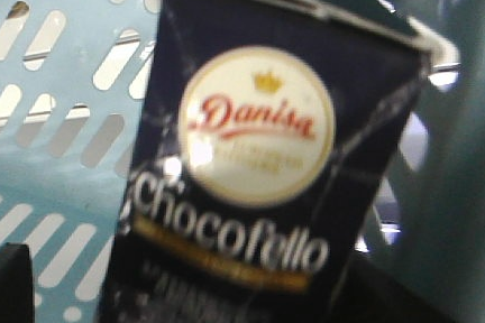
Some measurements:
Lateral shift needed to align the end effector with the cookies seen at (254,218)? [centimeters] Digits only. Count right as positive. 1.3
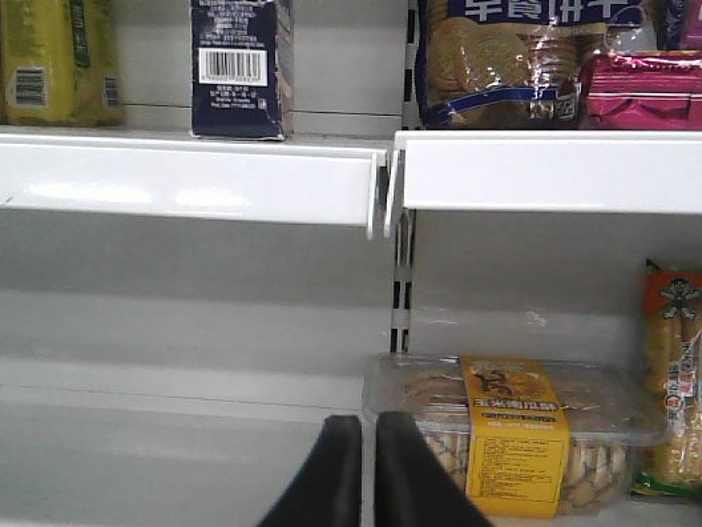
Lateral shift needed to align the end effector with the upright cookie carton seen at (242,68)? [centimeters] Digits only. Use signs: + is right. -5.4
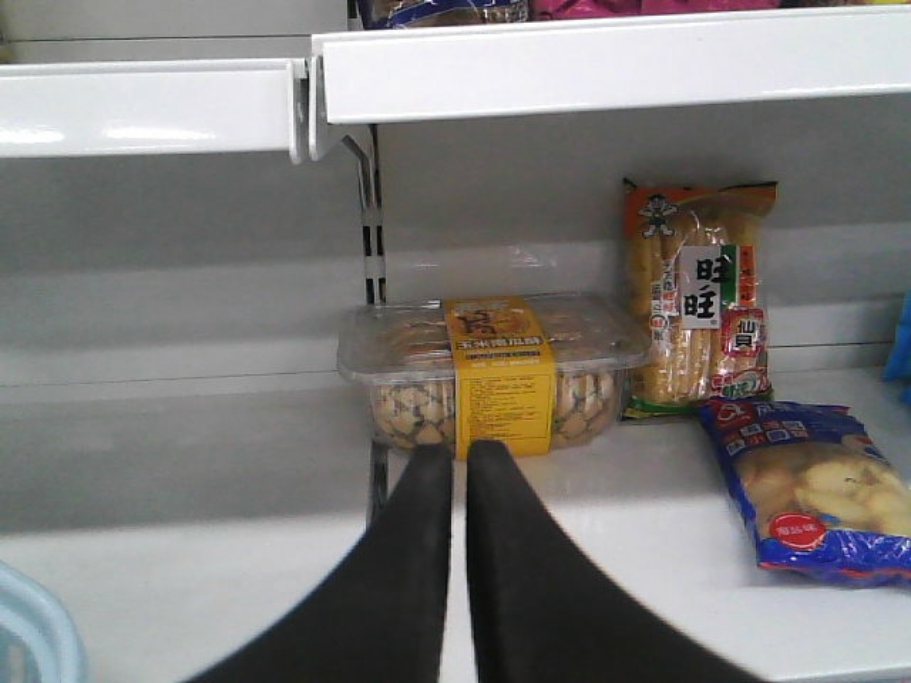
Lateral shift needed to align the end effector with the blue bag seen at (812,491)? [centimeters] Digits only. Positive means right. 22.2
